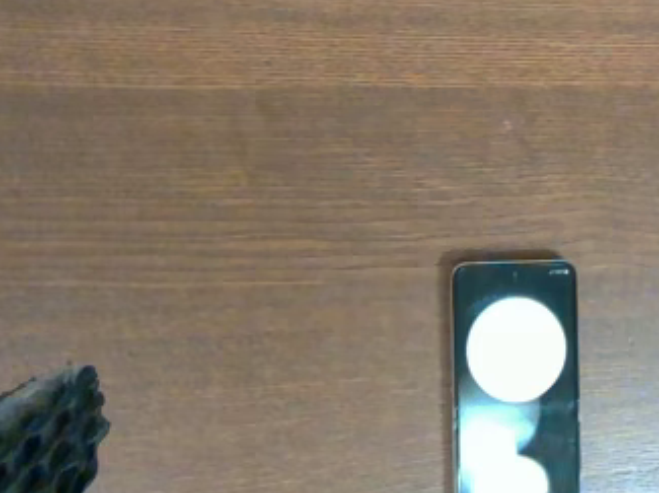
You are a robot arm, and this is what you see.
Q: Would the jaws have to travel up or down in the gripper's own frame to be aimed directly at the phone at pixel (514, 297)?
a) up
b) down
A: b
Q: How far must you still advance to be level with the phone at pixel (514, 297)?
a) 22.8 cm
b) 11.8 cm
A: a
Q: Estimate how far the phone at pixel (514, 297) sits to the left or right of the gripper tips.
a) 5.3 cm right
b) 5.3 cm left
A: a
